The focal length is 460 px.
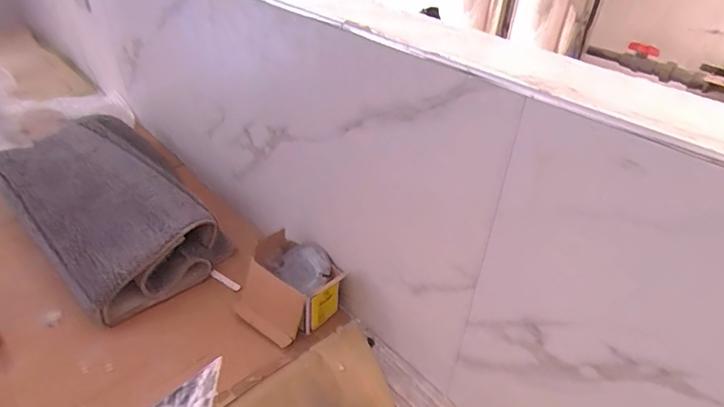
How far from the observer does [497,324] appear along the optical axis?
562mm

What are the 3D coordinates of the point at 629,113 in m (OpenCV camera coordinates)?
(0.218, -0.074, 0.374)

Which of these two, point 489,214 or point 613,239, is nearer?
point 613,239

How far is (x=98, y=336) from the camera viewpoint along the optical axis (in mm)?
786

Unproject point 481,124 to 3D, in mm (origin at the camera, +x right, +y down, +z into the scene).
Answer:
(127, -83, 487)

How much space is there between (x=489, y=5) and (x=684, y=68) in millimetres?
742

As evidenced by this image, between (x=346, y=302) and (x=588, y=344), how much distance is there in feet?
1.443

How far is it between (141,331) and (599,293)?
72.8cm

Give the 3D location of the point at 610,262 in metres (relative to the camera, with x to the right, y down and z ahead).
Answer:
(0.231, 0.055, 0.427)

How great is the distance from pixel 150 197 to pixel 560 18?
4.859 ft

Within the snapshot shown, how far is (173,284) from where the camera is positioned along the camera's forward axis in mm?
868

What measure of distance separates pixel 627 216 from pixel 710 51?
1.653 m

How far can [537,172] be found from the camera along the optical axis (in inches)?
17.72

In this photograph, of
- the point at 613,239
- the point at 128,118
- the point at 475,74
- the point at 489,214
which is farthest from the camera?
the point at 128,118

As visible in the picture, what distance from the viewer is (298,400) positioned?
0.705 meters

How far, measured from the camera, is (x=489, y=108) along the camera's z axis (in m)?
0.465

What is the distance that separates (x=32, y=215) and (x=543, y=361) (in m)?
0.938

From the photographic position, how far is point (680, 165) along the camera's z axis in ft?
1.143

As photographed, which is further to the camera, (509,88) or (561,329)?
(561,329)

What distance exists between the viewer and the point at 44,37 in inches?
50.23

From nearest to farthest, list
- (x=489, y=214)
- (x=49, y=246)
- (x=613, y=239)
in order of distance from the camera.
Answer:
(x=613, y=239) < (x=489, y=214) < (x=49, y=246)

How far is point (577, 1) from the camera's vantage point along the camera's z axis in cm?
157.5

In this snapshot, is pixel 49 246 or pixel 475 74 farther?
pixel 49 246
